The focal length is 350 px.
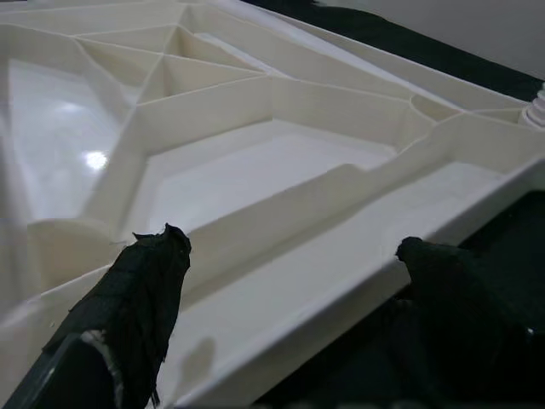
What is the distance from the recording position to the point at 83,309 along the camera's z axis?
62 millimetres

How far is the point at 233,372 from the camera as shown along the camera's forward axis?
105mm

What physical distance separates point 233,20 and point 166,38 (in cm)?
9.1

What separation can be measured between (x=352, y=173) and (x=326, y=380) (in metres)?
0.101

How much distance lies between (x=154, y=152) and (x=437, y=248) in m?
0.201

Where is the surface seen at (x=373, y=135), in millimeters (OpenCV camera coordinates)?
(71, -53, 255)

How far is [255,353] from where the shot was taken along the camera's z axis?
108 millimetres

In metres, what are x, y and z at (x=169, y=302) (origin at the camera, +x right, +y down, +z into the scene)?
(-0.027, 0.024, 0.088)

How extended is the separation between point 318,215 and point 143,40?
0.825ft

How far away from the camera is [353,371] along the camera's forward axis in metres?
0.139

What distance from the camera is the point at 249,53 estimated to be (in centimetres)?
36.3

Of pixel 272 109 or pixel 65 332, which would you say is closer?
pixel 65 332

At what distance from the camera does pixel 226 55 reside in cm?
31.4

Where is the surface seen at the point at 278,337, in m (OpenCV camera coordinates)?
(0.001, 0.042, 0.114)

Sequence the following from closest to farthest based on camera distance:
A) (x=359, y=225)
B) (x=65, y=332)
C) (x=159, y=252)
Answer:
(x=65, y=332)
(x=159, y=252)
(x=359, y=225)

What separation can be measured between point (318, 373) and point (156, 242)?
87mm

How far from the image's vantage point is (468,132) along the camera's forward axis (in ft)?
0.731

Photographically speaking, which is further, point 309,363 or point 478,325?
point 309,363

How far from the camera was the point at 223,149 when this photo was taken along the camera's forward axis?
0.811 feet

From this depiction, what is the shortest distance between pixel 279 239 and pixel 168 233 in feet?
0.280

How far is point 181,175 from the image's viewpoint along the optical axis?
22.4 centimetres

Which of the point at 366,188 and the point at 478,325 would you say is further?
the point at 366,188

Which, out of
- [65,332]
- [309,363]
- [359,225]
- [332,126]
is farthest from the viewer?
[332,126]
